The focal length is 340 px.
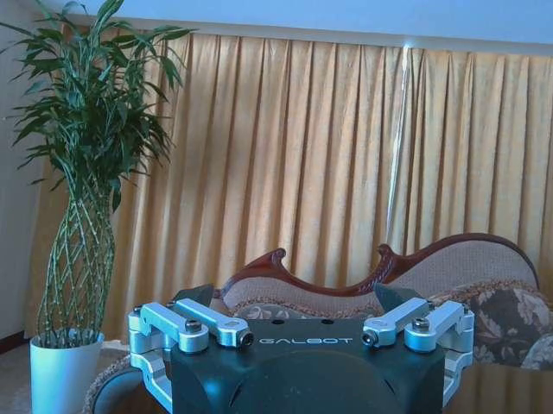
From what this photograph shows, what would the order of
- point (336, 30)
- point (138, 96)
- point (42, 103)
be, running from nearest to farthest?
point (42, 103) → point (138, 96) → point (336, 30)

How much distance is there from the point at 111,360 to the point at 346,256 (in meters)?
1.704

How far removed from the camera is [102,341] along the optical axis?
1799 millimetres

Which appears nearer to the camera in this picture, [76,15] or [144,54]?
[144,54]

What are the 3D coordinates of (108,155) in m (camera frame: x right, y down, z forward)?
(-0.865, -0.286, 1.728)

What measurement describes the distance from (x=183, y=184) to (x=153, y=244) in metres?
0.485

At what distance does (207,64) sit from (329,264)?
1.691 metres

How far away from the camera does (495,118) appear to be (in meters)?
2.378

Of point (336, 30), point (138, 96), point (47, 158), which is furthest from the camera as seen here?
point (47, 158)

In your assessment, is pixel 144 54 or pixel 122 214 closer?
pixel 144 54

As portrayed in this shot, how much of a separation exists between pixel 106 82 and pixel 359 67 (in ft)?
5.425

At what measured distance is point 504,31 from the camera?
6.617ft

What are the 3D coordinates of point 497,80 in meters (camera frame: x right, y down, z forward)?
(1.554, -0.930, 2.389)

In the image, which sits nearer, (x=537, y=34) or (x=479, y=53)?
(x=537, y=34)

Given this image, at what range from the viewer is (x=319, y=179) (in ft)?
7.821

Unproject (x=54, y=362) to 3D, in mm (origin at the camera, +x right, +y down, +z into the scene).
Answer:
(-1073, 726, 1616)

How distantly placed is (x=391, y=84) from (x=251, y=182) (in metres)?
1.214

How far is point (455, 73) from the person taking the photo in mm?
2407

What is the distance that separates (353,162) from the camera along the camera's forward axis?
7.833 ft

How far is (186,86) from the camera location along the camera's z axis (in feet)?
7.981

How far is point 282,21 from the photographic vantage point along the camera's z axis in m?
2.139

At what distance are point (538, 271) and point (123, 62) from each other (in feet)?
9.773

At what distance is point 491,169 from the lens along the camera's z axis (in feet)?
7.761
